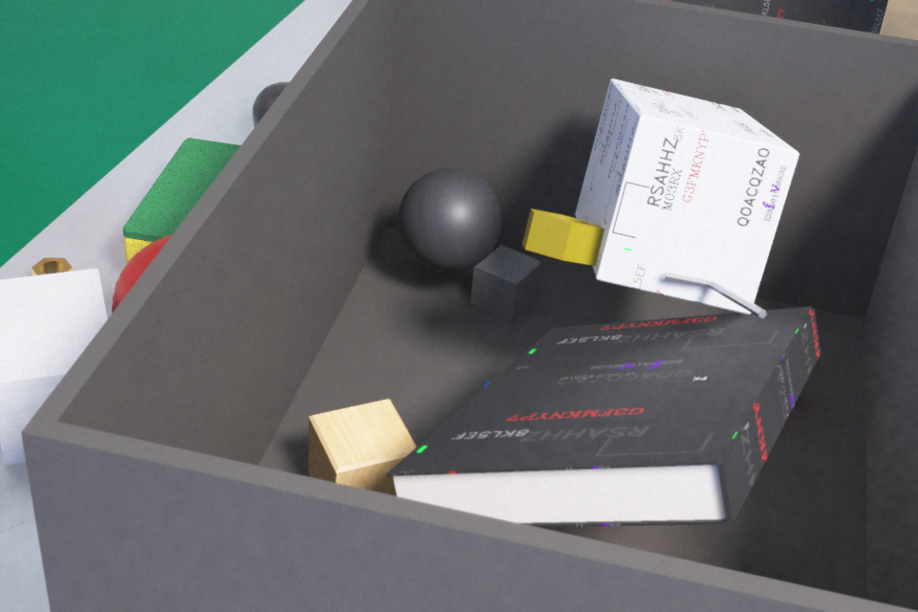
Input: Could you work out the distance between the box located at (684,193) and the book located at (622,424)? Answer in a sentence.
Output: I get 0.135 meters.
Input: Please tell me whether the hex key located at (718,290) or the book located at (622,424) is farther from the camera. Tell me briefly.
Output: The hex key, by depth.
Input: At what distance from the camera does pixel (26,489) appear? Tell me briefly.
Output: About 0.623 meters from the camera.
